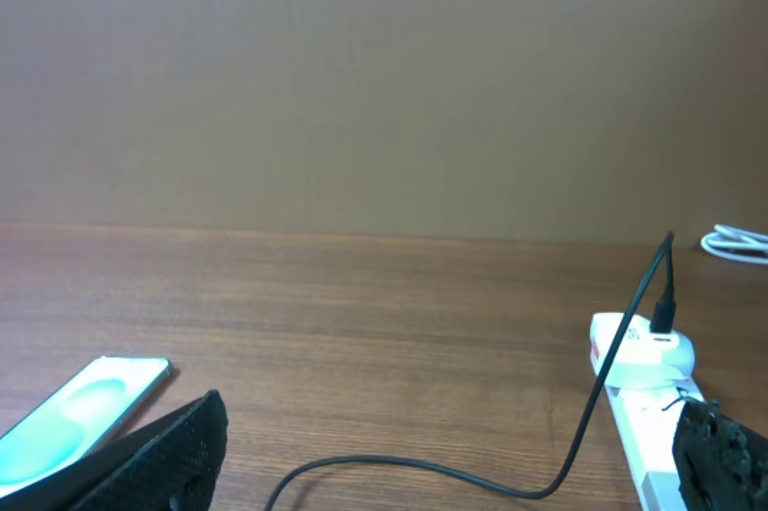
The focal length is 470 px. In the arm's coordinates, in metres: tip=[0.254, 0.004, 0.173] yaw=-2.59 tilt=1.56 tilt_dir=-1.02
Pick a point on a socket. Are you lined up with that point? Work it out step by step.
Socket: at (655, 424)
Where the gripper would land if lowered vertically: below the image
Error right in the image ≈ 0.138 m
Error up in the image ≈ 0.159 m
Image right, in the arm's axes = (cos(yaw), sin(yaw)) = (cos(-2.59), sin(-2.59)) = (-0.852, -0.524)
Image up, in the arm's axes = (-sin(yaw), cos(yaw)) = (0.524, -0.852)
Move = error right × image right + error up × image up = 0.138 × (-0.852, -0.524) + 0.159 × (0.524, -0.852) = (-0.034, -0.208) m
Goal = tip + move = (0.254, 0.004) + (-0.034, -0.208) = (0.220, -0.204) m
Distance to move = √((-0.034)² + (-0.208)²) = 0.211 m
Lined up (within 0.02 m)? 0.211 ≥ 0.02, so no
